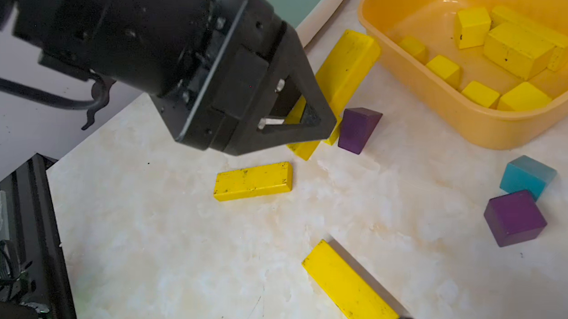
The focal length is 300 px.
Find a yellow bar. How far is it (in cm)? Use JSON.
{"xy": [346, 66], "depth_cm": 21.0}
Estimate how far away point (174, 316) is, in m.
0.301
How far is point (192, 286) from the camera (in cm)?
31.3
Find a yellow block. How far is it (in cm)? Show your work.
Pixel: (349, 292)
Edges: (338, 306), (364, 281)
Span in pixels = √((364 − 338)² + (306 − 281)²) = 36 px
Real span ≈ 2.9 cm
Depth = focal length × real span ÷ span in pixels = 300 × 2.9 ÷ 36 = 24.2 cm
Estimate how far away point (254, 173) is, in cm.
34.6
